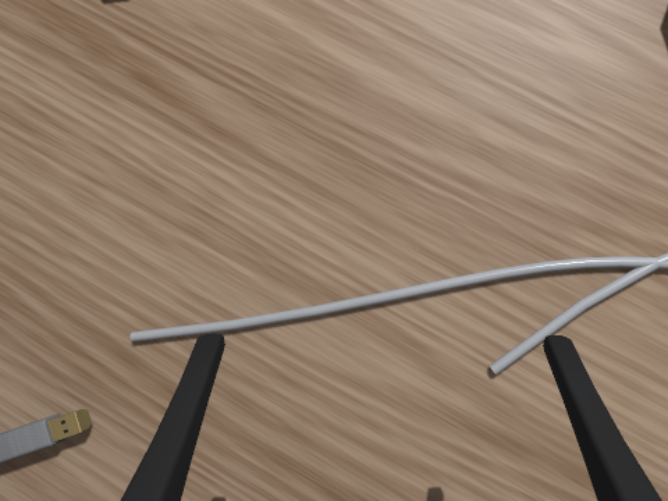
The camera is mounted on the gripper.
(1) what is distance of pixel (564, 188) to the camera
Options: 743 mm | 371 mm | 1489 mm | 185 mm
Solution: 185 mm
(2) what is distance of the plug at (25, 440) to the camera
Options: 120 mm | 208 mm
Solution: 208 mm
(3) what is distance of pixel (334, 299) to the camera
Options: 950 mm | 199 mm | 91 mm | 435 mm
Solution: 199 mm
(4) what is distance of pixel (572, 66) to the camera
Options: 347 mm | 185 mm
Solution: 185 mm
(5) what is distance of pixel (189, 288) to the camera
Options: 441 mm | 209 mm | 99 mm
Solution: 209 mm
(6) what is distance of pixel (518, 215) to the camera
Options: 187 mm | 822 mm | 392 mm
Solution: 187 mm
